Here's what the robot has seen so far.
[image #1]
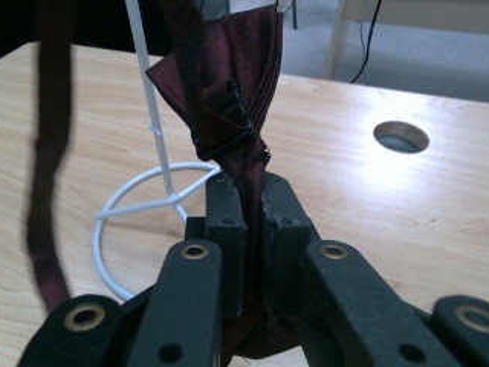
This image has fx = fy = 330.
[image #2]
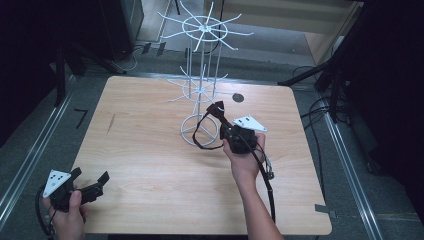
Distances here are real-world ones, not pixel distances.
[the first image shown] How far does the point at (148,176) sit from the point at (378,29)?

83 inches

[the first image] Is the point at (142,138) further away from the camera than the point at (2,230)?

yes

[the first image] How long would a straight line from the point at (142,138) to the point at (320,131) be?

7 inches

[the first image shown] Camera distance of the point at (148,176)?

11 inches

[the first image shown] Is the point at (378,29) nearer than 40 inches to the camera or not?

no

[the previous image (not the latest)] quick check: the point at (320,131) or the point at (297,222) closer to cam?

the point at (297,222)

